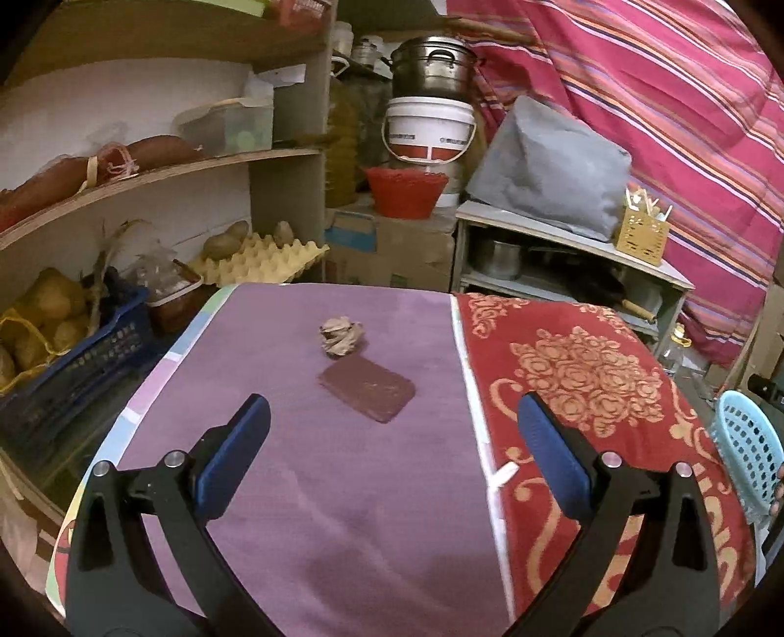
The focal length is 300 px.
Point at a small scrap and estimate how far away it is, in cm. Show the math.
Location: (341, 334)
Endpoints: (323, 340), (364, 332)
Size in the image = √((364 − 323)² + (340 − 332)²) = 42 px
Real size ≈ 4.6 cm
Distance from the camera = focal length × real size / size in the image = 300 × 4.6 / 42 = 32.9 cm
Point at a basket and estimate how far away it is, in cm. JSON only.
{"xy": [641, 237], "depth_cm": 60.9}
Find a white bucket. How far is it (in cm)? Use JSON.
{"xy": [428, 129], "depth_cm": 81.4}
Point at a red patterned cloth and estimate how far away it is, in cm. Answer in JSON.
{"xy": [573, 352], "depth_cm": 36.2}
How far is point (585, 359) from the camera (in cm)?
34.9
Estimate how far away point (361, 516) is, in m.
0.182
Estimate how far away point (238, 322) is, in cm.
37.3
